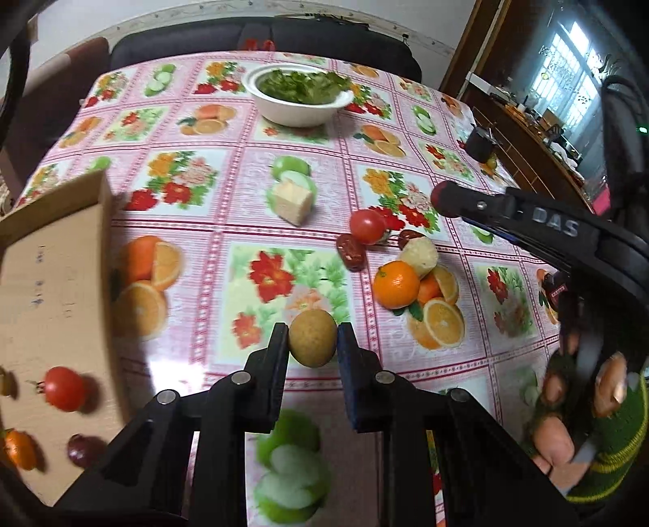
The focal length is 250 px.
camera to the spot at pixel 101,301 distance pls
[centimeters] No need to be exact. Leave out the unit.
11
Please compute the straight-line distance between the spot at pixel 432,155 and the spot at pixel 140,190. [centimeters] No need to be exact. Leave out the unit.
40
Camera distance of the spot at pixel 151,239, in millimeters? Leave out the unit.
181
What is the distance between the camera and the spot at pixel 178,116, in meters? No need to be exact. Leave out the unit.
0.27
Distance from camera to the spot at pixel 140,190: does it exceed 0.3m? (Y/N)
N
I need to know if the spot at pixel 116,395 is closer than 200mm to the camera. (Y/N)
Y
